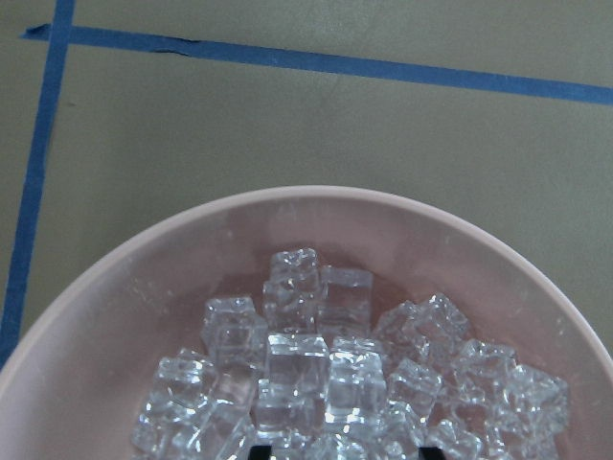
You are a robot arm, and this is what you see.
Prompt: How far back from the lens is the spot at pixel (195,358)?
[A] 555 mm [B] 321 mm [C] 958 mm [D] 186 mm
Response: [D] 186 mm

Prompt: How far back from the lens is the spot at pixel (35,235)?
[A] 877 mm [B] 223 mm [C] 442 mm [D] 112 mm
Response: [B] 223 mm

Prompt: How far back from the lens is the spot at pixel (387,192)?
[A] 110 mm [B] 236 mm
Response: [B] 236 mm

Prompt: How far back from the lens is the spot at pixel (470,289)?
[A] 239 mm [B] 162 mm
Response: [B] 162 mm

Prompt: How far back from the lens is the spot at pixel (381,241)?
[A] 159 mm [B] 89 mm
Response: [A] 159 mm

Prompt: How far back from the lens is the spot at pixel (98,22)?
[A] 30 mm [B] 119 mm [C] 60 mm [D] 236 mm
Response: [D] 236 mm

